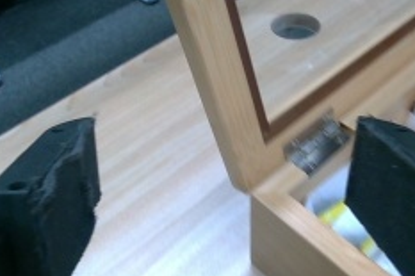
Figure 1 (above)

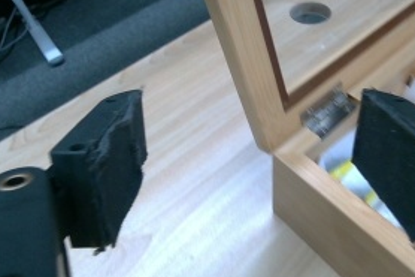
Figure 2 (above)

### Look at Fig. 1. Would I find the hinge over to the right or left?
Right

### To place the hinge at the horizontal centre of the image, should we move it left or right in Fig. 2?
Left

